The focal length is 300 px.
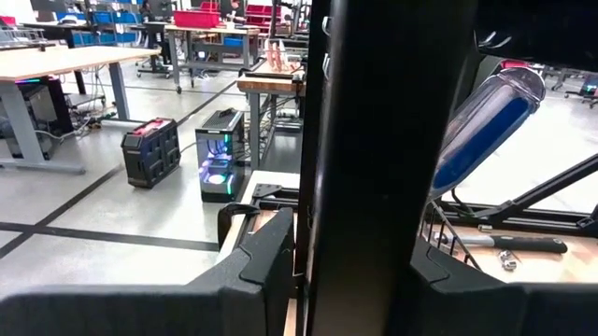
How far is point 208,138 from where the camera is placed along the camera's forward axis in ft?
6.019

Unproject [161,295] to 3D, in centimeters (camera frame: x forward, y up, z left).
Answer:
(3.5, -1.4, 1.6)

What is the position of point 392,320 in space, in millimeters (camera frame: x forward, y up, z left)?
(75, -37, -23)

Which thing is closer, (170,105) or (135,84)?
(170,105)

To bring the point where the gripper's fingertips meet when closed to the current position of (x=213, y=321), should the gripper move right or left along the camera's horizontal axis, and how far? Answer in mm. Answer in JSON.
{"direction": "left", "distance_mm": 21}

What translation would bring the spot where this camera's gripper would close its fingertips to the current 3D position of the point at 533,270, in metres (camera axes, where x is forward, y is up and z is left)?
(0.433, -0.161, -0.412)

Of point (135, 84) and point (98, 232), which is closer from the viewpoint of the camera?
point (98, 232)

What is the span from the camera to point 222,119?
1983mm

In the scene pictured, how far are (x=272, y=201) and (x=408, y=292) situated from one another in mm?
571

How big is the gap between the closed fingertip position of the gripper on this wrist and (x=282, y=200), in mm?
538

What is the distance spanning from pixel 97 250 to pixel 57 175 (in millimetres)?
985

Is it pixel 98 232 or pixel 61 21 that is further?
pixel 61 21

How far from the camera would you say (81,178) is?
2.092m

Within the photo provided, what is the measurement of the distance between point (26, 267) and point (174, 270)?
0.661 meters

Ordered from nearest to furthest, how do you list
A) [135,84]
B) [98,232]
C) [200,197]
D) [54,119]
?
[98,232]
[200,197]
[54,119]
[135,84]

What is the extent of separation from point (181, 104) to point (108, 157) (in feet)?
4.447

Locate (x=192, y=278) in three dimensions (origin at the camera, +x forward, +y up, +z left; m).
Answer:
(1.406, -0.503, 0.508)

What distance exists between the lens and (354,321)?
76 millimetres

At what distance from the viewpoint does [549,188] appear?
0.588 metres

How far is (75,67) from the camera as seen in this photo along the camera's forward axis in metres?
2.056

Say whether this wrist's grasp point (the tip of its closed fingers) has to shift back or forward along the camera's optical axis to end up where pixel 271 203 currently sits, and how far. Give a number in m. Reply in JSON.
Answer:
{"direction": "forward", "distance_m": 0.515}

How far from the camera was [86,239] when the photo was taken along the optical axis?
157.1 centimetres

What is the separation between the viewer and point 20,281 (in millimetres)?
1312

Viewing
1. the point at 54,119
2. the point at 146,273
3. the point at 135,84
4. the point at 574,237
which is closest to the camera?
the point at 574,237

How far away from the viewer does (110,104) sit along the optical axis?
3366 mm

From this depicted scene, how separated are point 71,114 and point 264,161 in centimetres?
218.6

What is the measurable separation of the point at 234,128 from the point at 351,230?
192.2 centimetres
